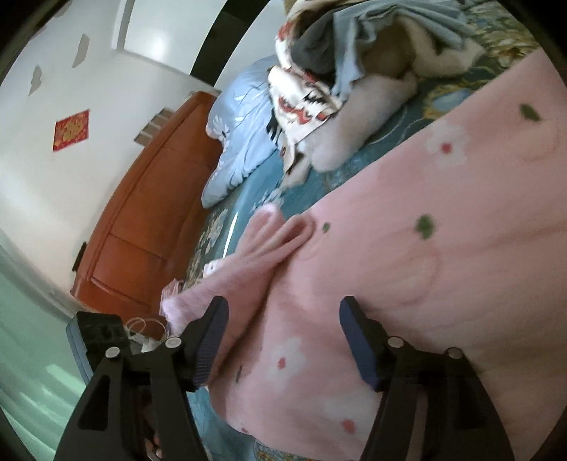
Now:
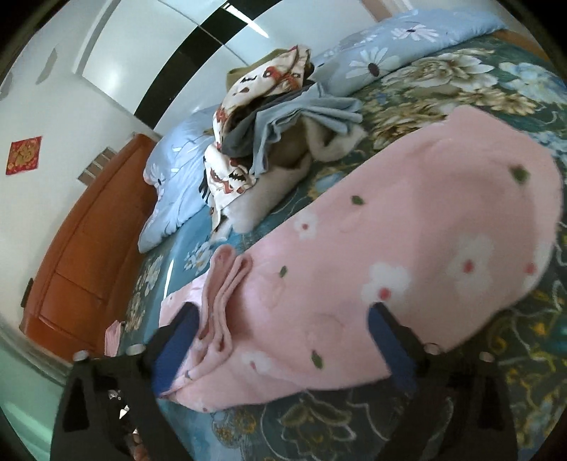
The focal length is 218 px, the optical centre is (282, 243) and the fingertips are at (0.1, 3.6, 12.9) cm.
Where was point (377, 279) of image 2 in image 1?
out of view
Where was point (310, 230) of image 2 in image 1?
[457, 155]
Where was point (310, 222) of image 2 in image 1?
[454, 141]
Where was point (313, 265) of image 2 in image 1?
[485, 213]
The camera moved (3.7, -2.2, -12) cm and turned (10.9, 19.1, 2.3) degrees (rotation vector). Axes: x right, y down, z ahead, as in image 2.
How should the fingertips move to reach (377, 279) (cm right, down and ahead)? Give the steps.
In image 1: out of view, so can't triangulate
Depth by eye ≈ 15.5 cm
Right of the camera ≈ 7.3 cm
Down from the camera ≈ 2.7 cm
From the fingertips = (right, down, depth) - fingertips = (7.3, 2.7, 15.5) - (0.1, 3.6, 12.9) = (7.2, -0.9, 2.6) cm
Would closing now pinch that exact spot? no
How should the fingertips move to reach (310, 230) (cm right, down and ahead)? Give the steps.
In image 1: (457, 155)
Lens distortion: too large to triangulate
Depth by eye ≈ 24.4 cm
Right of the camera = (x - centre x) * depth / focal length = (310 - 282) * 24.4 / 218 = 3.1 cm
Down from the camera = (y - centre y) * depth / focal length = (230 - 243) * 24.4 / 218 = -1.5 cm
From the fingertips = (right, down, depth) - fingertips = (3.1, -1.5, 24.4) - (0.1, 3.6, 12.9) = (3.0, -5.1, 11.5) cm
Would closing now pinch that exact spot? no
